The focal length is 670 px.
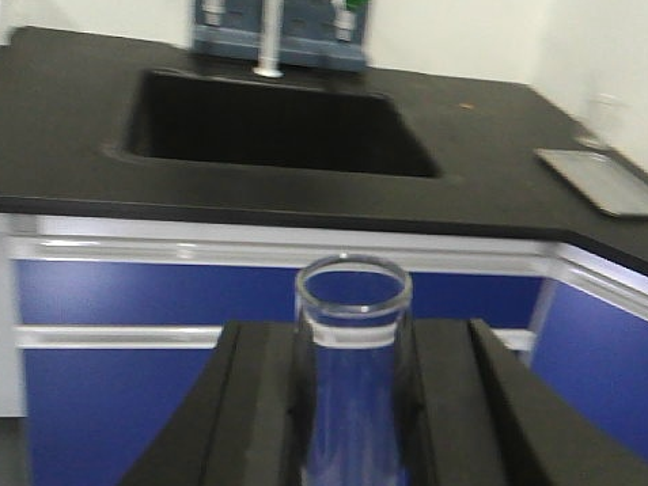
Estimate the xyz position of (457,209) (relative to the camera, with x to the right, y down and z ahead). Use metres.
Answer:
(0.196, -0.049, 0.978)

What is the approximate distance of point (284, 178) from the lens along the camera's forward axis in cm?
97.1

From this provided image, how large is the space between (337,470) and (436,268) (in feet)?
3.02

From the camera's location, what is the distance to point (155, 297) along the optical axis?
959mm

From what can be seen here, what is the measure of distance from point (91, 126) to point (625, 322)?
859mm

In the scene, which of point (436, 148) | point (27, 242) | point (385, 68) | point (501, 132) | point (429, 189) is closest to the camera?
point (27, 242)

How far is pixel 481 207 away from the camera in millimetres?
1000

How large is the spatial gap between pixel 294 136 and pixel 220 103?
166mm

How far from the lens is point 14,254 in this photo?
88.7 cm

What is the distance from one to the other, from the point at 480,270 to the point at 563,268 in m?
0.13

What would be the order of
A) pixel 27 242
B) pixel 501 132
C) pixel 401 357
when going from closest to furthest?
pixel 401 357
pixel 27 242
pixel 501 132

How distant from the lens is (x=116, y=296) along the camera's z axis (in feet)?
3.11

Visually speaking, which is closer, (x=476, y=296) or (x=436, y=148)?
(x=476, y=296)

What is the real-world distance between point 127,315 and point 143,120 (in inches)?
15.77

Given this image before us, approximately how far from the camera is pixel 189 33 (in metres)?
1.42

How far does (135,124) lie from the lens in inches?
44.25

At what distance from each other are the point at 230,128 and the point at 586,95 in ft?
2.52

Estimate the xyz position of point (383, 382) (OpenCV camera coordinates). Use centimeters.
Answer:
(0.9, 2.2, 10.6)

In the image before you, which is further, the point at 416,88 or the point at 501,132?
the point at 416,88

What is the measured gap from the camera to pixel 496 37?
1588 millimetres

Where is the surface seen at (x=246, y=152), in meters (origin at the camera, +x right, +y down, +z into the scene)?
(-0.163, -0.191, 1.406)

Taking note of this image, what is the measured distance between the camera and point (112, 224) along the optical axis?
0.88m

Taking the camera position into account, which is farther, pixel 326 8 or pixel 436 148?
pixel 326 8
